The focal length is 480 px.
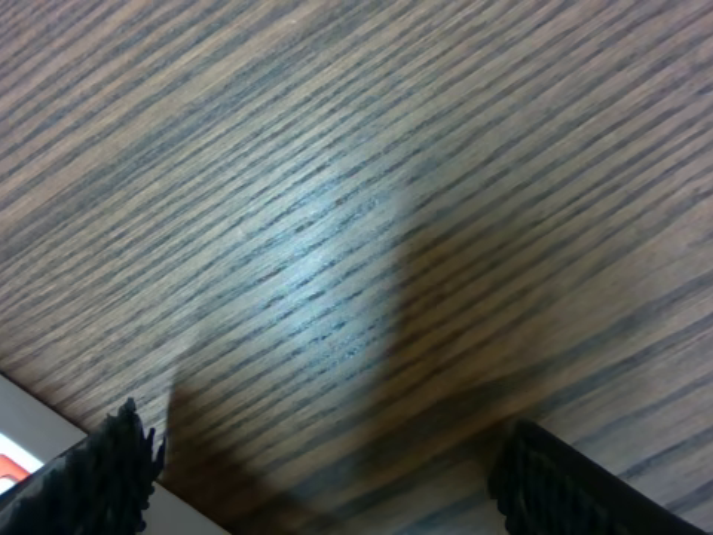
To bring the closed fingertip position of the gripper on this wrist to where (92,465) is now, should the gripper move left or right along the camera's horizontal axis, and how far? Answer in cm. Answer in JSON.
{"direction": "left", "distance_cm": 3.5}

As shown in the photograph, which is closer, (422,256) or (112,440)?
(112,440)

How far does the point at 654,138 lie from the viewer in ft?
0.344

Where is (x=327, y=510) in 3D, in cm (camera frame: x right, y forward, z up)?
(-0.7, 10.8, -5.4)

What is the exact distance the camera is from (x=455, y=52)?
4.27 inches

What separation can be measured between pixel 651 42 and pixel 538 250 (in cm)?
5.1

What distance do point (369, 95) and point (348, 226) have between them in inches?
1.19

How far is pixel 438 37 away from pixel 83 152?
89 millimetres

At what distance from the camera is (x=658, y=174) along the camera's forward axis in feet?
0.344

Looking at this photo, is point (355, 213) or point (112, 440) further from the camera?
point (355, 213)

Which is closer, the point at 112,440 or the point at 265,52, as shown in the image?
the point at 112,440

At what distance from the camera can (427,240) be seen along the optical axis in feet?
0.354

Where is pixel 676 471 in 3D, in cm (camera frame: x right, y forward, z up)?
(6.7, 10.4, -4.3)

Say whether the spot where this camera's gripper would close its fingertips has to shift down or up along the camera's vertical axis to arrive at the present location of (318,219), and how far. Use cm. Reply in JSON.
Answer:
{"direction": "up", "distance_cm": 4.5}

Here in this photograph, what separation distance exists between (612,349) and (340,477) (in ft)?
0.214

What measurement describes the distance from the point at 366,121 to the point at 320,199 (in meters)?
0.021

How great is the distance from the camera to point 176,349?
112 millimetres

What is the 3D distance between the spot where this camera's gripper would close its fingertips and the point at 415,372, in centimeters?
2.4

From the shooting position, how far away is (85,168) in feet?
0.379

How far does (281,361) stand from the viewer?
0.110 meters

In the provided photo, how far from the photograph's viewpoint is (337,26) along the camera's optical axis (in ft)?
0.364

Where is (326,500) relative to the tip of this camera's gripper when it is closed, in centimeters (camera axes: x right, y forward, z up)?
(-0.3, 1.3, -1.8)

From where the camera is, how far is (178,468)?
111 millimetres

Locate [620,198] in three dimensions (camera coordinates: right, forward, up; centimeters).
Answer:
(5.7, 10.5, 1.5)

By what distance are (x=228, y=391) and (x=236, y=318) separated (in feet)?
0.056
